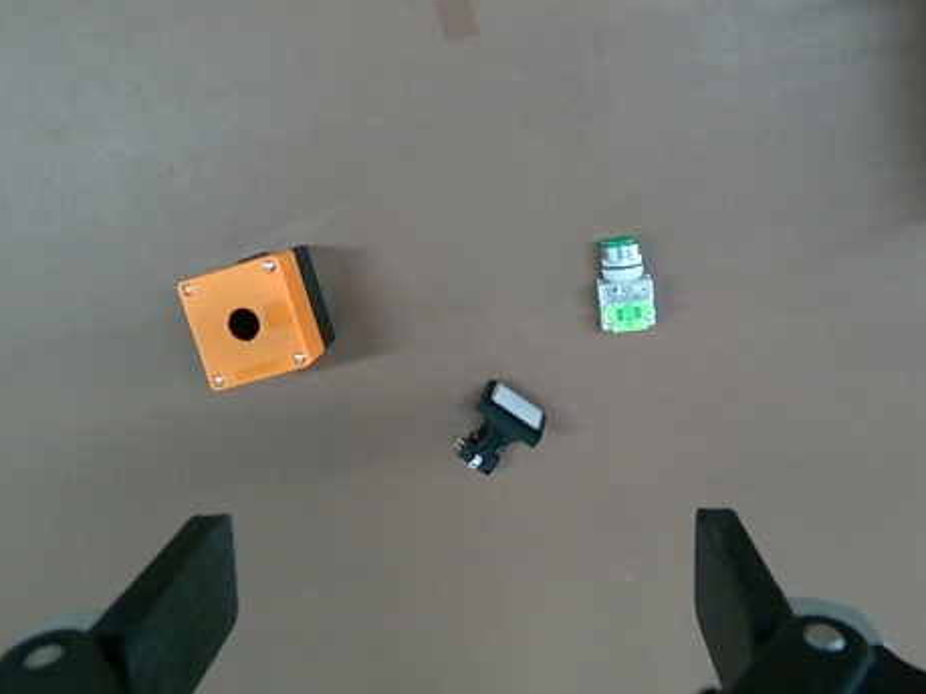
1. the orange box @ 259,317 less than 19 in from the end effector fingertips
(a) No
(b) Yes
b
2. How far from the camera would you say the green-tipped switch @ 626,291 is?
(a) 10 in
(b) 2 in
(c) 5 in
(d) 21 in
d
3. I need to line up with the green-tipped switch @ 626,291. How far sideways?
(a) 3 in left
(b) 3 in right
b
